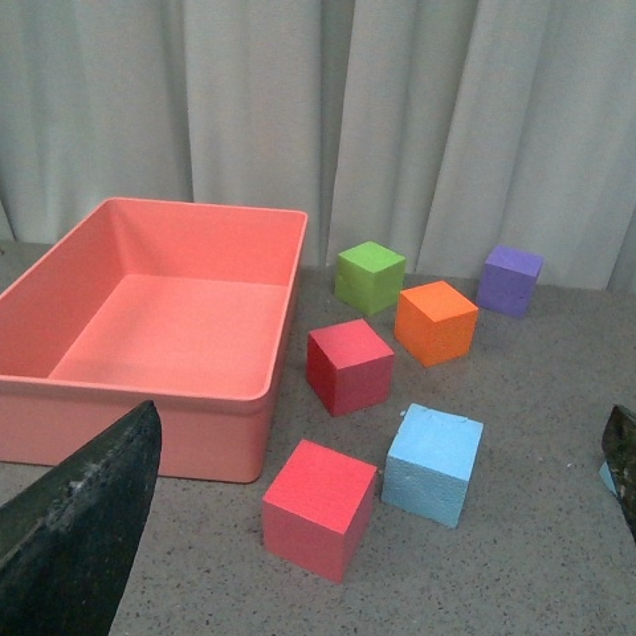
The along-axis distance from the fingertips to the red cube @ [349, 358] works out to 31.3 cm.
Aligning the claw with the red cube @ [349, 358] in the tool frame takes 0.8 cm to the right and 19.3 cm down.
